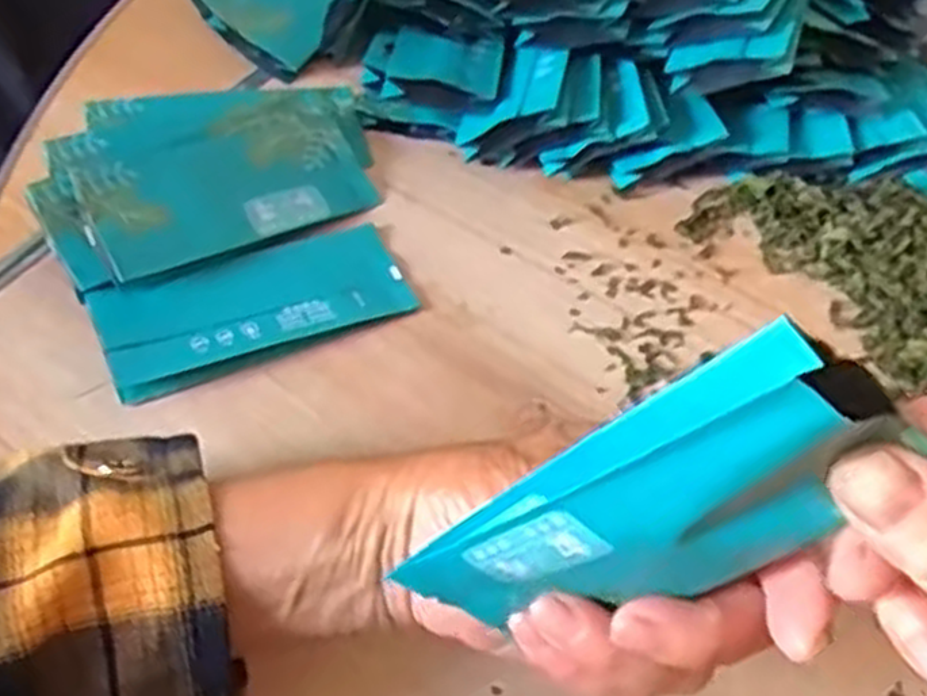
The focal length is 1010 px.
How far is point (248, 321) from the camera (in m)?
0.430
